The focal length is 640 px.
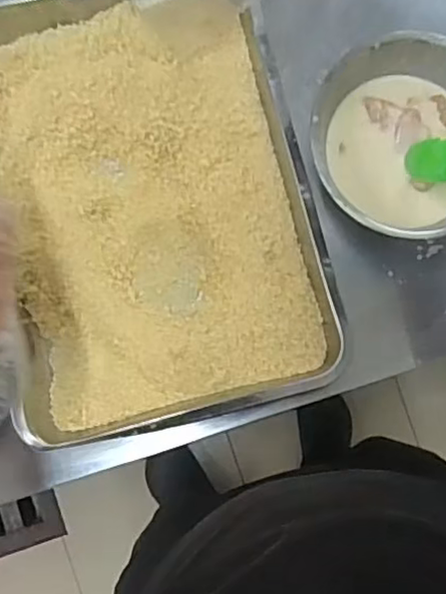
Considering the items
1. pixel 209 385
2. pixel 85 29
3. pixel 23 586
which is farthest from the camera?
pixel 23 586

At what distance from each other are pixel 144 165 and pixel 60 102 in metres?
0.089

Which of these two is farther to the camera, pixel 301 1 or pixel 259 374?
pixel 301 1

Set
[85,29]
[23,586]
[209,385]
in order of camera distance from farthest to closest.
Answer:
[23,586] > [85,29] > [209,385]

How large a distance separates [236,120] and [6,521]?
1.111m

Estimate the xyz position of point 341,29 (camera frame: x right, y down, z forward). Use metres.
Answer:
(0.116, -0.256, 0.648)

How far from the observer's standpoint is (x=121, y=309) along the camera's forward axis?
585 mm

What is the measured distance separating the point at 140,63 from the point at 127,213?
131 millimetres

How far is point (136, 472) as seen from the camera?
4.618 feet

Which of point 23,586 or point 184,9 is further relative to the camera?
point 23,586

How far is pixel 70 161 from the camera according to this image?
60.8 centimetres

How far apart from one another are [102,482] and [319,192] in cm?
102.9

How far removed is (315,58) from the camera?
0.637 m

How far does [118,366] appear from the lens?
0.568 m

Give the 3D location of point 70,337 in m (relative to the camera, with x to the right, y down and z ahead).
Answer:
(-0.134, 0.038, 0.589)

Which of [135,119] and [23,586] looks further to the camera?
[23,586]

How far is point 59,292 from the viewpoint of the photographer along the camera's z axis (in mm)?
589

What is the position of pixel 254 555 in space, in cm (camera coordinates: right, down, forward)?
(1.5, 12.9, 30.9)

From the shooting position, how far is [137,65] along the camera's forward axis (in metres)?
0.607

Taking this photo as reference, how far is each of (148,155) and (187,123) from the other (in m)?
0.045

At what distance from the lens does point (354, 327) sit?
585mm

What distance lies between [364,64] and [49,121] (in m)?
0.279

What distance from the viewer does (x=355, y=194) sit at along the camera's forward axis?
572 millimetres
